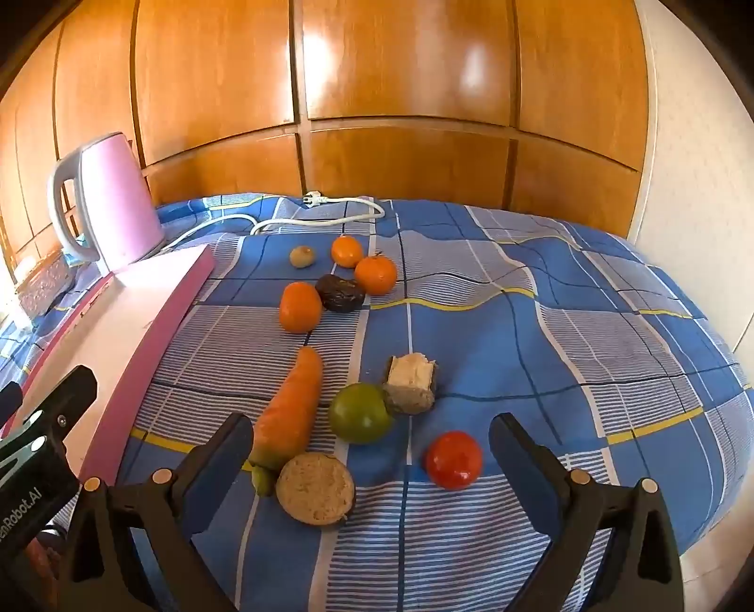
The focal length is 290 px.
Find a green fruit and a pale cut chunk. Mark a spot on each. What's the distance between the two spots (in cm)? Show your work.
Green fruit: pixel (361, 413), depth ≈ 14.0 cm
Pale cut chunk: pixel (411, 382), depth ≈ 15.4 cm
Gap across the image ≈ 3.0 cm
Depth gap = 15.4 - 14.0 = 1.4 cm
Total distance = √(gap across the image² + depth gap²) = √(3.0² + 1.4²) = 3.3 cm
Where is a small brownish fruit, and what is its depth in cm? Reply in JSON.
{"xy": [302, 257], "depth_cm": 30.6}
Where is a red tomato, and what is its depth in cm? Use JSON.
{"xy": [454, 459], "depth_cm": 12.2}
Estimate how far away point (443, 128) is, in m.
0.408
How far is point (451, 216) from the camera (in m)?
0.423
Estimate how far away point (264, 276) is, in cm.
30.1
